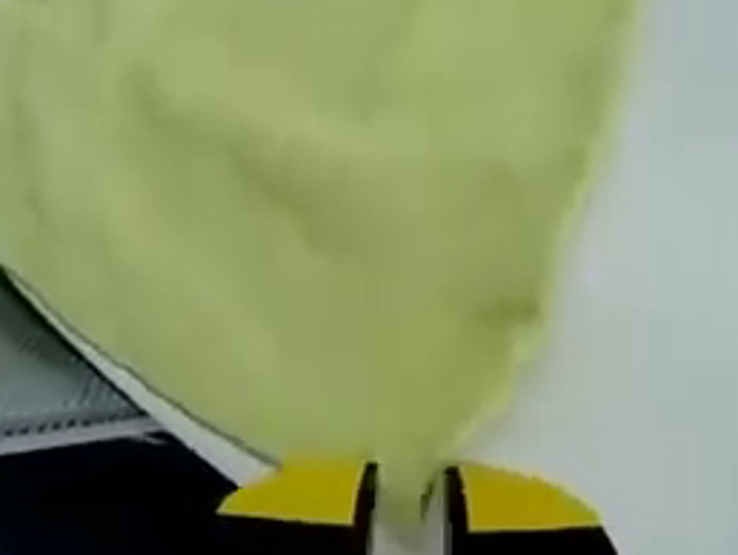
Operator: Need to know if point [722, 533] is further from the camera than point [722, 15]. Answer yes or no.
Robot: no
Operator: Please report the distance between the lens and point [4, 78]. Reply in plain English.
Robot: From where the picture was taken, point [4, 78] is about 0.235 m away.
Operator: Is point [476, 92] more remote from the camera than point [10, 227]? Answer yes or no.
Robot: no
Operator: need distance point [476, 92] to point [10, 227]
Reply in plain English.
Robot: The segment joining point [476, 92] and point [10, 227] has a length of 0.178 m.
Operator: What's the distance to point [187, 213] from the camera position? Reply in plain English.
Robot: The photo places point [187, 213] at a depth of 0.174 m.
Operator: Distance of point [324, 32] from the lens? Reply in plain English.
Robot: The scene depth at point [324, 32] is 0.176 m.
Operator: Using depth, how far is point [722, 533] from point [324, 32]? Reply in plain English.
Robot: The estimated distance from point [324, 32] to point [722, 533] is 0.173 m.
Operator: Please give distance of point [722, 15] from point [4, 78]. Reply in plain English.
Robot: Measured point to point, point [722, 15] and point [4, 78] are 0.288 m apart.
